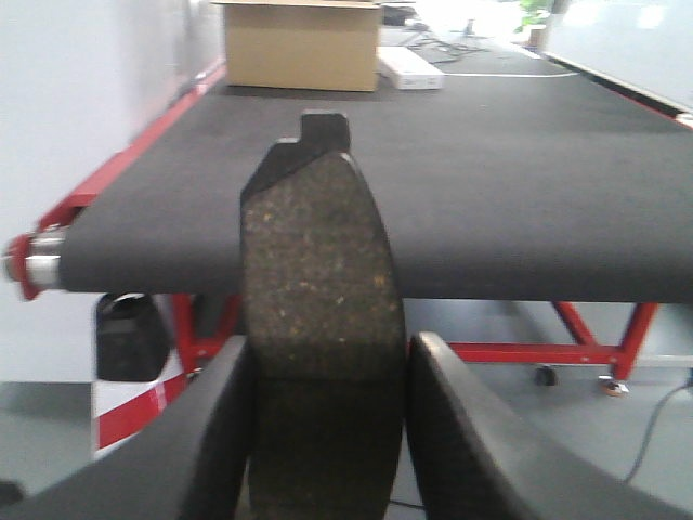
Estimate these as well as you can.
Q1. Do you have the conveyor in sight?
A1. yes

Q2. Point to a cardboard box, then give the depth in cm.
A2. <301, 44>, 153.7 centimetres

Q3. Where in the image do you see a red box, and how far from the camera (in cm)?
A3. not in the image

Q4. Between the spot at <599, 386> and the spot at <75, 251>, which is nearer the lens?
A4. the spot at <75, 251>

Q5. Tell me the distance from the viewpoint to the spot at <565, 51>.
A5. 209.3 centimetres

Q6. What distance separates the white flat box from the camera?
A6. 170.5 centimetres

